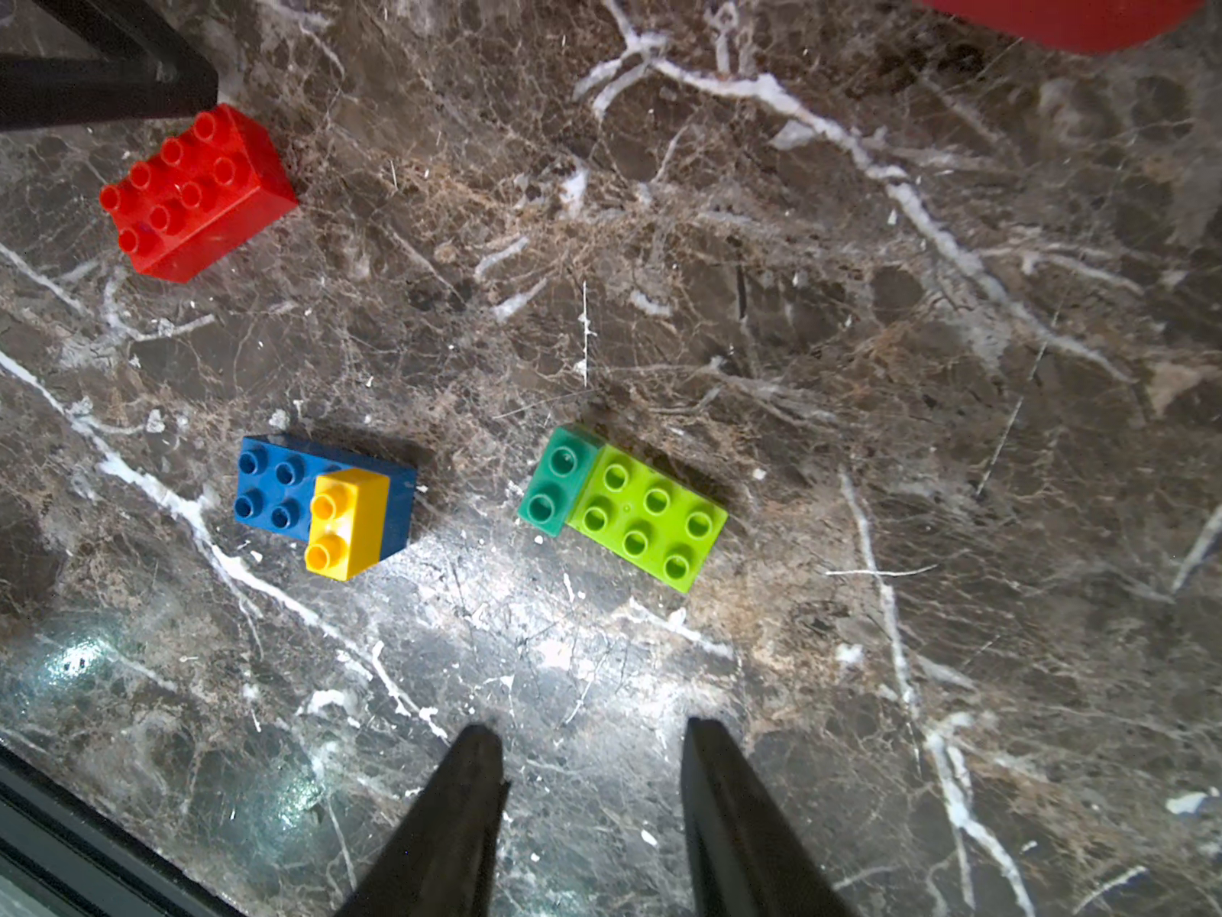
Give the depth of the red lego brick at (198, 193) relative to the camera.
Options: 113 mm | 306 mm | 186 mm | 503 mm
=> 186 mm
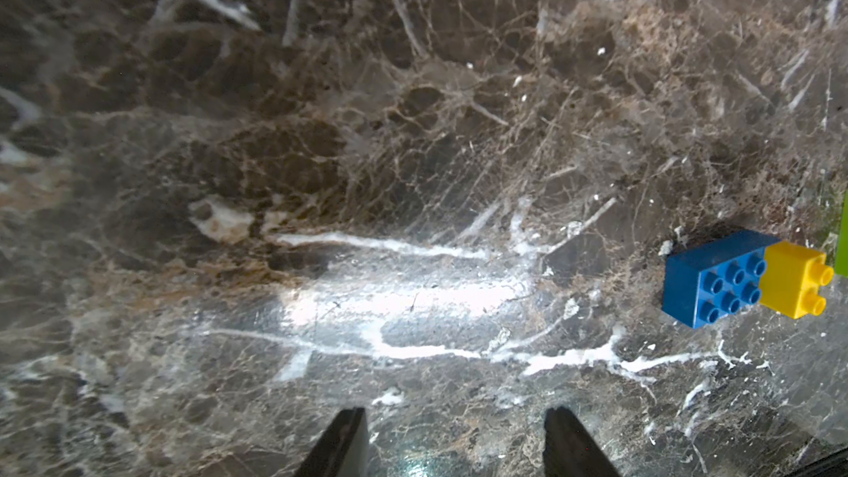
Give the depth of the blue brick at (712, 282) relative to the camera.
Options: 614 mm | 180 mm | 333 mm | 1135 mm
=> 180 mm
